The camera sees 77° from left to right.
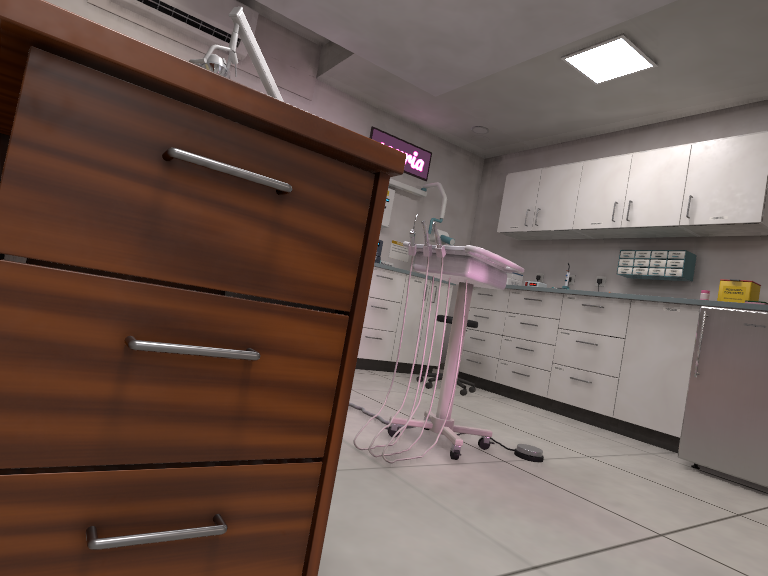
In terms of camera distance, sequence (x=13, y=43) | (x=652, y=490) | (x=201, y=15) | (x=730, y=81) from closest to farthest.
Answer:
(x=13, y=43) < (x=652, y=490) < (x=730, y=81) < (x=201, y=15)

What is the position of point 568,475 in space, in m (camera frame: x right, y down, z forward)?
(0.742, 0.754, 1.927)

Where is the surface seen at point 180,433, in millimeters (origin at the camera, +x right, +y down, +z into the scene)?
(-247, 177, 582)

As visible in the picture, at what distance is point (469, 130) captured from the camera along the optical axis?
457.5 centimetres

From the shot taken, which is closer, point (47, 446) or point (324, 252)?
point (47, 446)

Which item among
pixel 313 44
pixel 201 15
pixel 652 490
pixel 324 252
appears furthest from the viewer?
pixel 313 44

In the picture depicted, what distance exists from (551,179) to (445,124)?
113.9cm

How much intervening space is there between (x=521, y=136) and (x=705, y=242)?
1860 millimetres

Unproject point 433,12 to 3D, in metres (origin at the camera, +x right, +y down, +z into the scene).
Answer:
(0.299, -1.663, 2.895)

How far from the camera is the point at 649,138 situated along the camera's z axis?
12.441ft

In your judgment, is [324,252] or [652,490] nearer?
[324,252]

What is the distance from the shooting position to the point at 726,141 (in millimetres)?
3046

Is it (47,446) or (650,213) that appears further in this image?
(650,213)

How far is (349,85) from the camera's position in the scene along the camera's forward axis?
4.084 m

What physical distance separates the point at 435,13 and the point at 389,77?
0.954 metres

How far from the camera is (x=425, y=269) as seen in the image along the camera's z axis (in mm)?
1904

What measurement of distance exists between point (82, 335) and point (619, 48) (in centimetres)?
330.5

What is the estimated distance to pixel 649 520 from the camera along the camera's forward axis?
1.570 m

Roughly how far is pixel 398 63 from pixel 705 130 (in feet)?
7.479

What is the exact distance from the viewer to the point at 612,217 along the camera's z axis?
3548mm

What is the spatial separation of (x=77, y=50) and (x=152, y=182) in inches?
5.59

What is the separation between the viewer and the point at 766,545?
153.3 centimetres

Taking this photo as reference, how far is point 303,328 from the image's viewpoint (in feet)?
2.184
